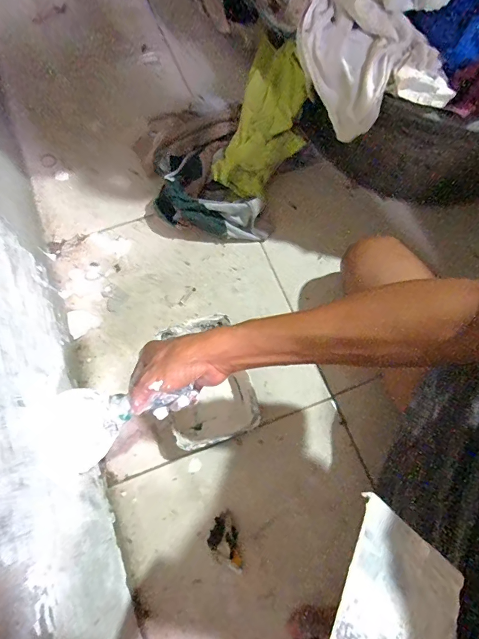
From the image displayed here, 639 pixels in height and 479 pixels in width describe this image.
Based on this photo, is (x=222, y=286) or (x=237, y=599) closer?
(x=237, y=599)

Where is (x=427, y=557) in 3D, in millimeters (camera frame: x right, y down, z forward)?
(121, 153, 239)

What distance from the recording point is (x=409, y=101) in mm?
430

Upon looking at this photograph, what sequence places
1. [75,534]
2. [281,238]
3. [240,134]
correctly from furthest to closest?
[281,238]
[240,134]
[75,534]

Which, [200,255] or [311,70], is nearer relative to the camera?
[311,70]

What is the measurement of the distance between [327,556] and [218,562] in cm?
13.5

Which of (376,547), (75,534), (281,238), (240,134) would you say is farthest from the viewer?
(281,238)

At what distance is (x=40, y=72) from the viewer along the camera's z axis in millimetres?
760

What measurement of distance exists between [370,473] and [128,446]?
33.6 centimetres

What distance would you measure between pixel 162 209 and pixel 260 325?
1.239 ft

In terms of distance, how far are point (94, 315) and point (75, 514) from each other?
290mm

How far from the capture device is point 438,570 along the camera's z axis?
237 millimetres

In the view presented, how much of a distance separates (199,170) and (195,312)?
23.8 centimetres

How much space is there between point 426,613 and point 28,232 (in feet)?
2.14

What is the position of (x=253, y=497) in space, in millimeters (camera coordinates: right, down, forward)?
(19, 237, 494)

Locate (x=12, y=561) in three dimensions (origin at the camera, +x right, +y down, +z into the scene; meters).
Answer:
(-0.177, 0.189, 0.290)

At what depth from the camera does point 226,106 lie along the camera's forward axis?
671 millimetres

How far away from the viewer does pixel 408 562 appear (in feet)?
0.76

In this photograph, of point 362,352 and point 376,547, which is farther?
point 362,352

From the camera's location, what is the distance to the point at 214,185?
0.62 meters

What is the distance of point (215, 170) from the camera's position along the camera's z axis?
0.60 m

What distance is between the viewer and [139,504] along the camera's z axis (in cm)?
49.0

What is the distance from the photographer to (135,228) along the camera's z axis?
650 millimetres
